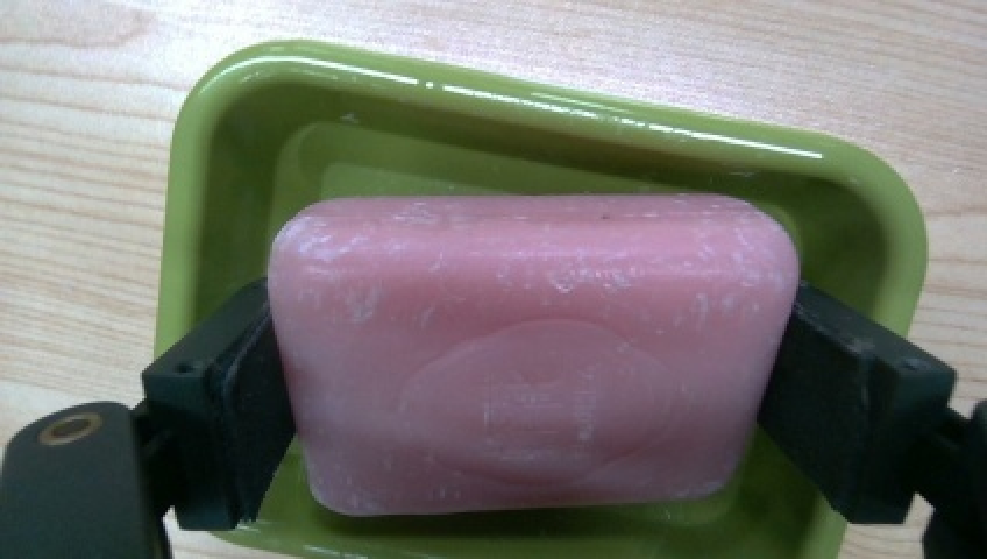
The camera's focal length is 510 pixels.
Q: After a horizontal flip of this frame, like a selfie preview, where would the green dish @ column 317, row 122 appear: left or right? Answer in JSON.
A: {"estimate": "right"}
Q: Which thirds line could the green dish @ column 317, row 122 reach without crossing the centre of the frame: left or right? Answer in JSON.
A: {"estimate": "left"}
